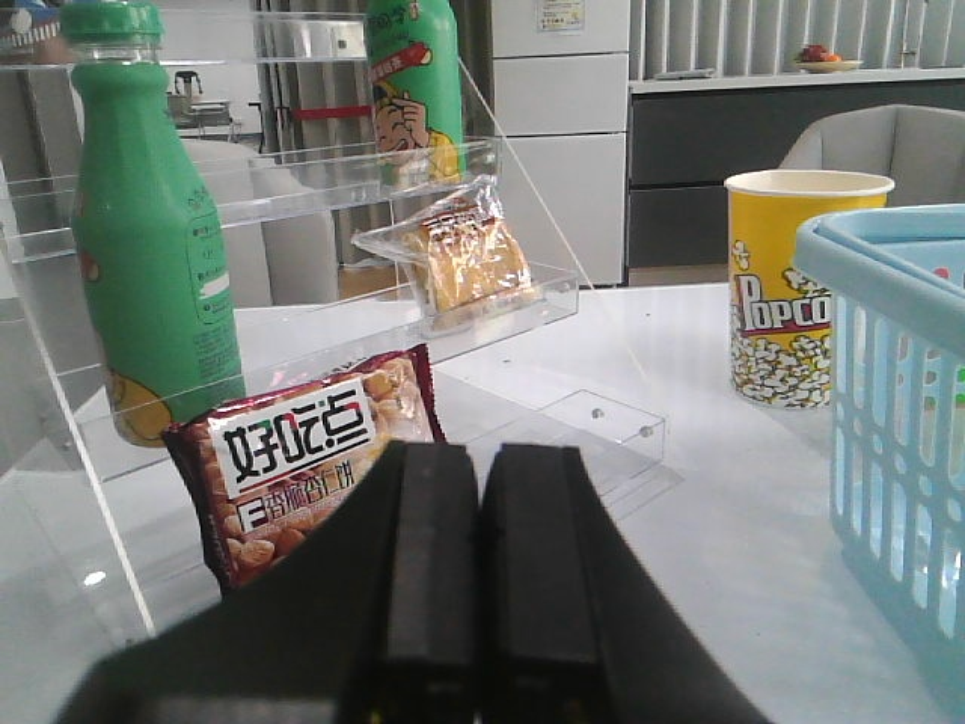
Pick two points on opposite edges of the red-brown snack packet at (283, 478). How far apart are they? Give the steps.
True span ≈ 13.0 cm
Opposite edges: (197, 508), (438, 425)
Span in pixels = √((438 − 197)² + (508 − 425)²) = 255 px
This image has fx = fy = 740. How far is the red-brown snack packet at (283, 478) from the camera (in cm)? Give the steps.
Distance from the camera = focal length × true span ÷ span in pixels = 740 × 13.0 ÷ 255 = 37.7 cm
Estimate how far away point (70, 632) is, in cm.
39.0
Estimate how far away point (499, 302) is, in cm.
49.9
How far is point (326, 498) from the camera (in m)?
0.363
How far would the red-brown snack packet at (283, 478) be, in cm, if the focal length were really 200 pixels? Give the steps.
Distance from the camera = focal length × true span ÷ span in pixels = 200 × 13.0 ÷ 255 = 10.2 cm
